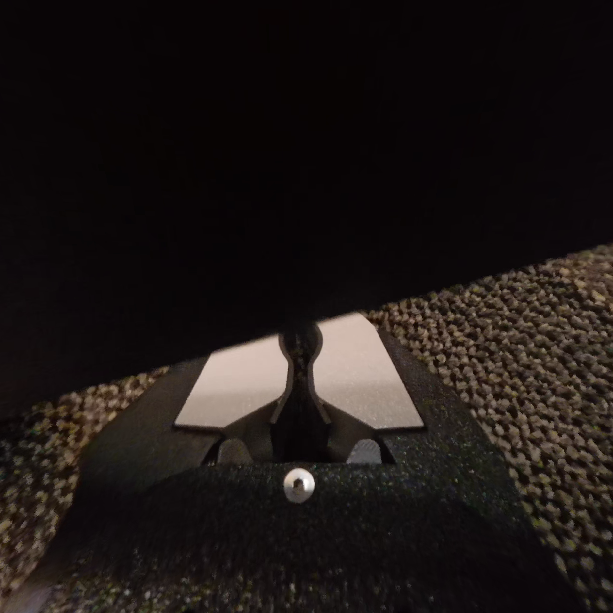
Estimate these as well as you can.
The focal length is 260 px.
The depth of point x=588, y=237 is 5 cm.
Measured in 3D, the distance from point x=516, y=333 to point x=298, y=351 is 12 cm.
Looking at point x=124, y=490 and point x=298, y=351, the one further back is point x=298, y=351.
In camera coordinates, point x=580, y=402 has a depth of 13 cm.
The distance from the camera to point x=40, y=540 is 11 cm.
Comparing point x=516, y=333 and point x=234, y=514, the more distant object is point x=516, y=333.
